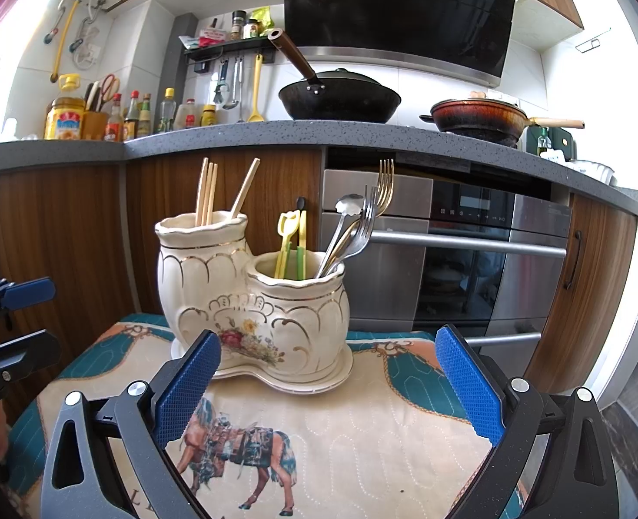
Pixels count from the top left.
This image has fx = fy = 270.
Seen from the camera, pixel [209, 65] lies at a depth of 88.4 cm.
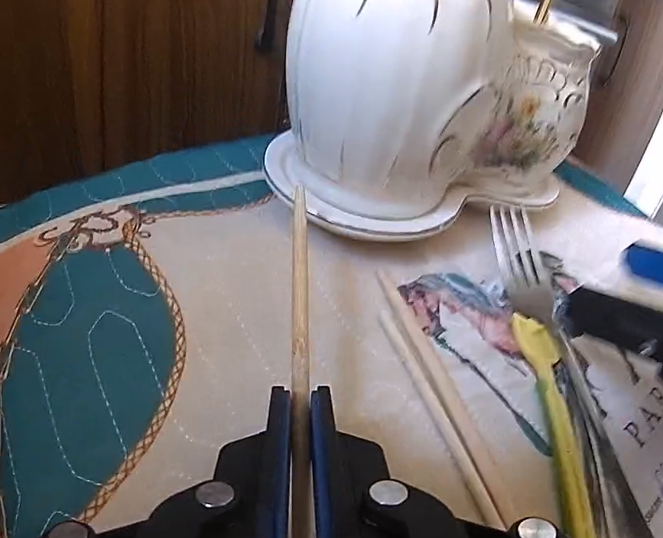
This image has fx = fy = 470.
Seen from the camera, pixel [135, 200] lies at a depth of 21.1 cm.
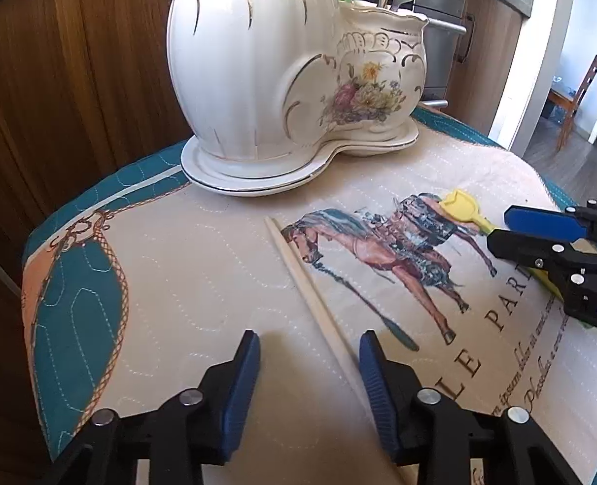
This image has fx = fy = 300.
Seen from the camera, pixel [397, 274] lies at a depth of 15.2 cm.
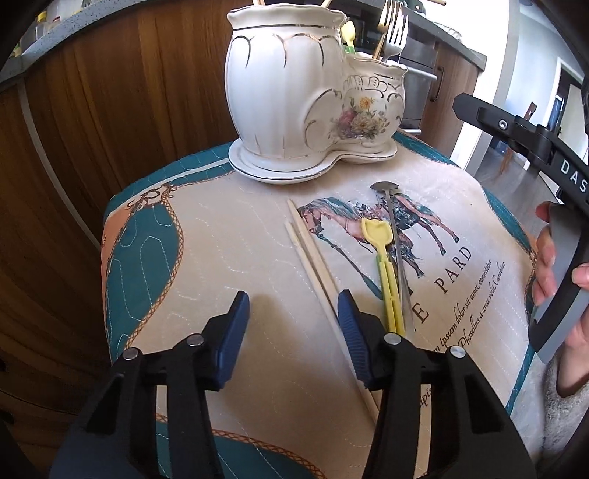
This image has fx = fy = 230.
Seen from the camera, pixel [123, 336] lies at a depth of 10.5 cm.
